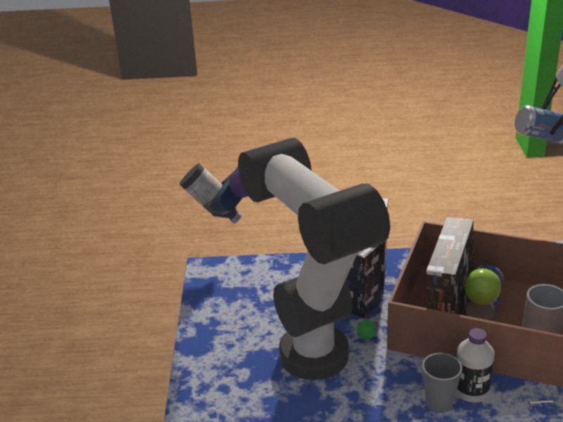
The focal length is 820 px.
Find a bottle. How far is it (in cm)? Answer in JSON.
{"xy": [475, 366], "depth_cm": 146.8}
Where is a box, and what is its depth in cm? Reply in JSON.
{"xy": [451, 266], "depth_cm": 159.7}
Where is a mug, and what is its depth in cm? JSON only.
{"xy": [542, 314], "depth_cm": 157.3}
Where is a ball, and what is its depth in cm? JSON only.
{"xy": [366, 329], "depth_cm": 164.9}
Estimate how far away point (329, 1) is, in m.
5.80
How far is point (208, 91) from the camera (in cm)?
459.7
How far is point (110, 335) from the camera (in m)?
2.88
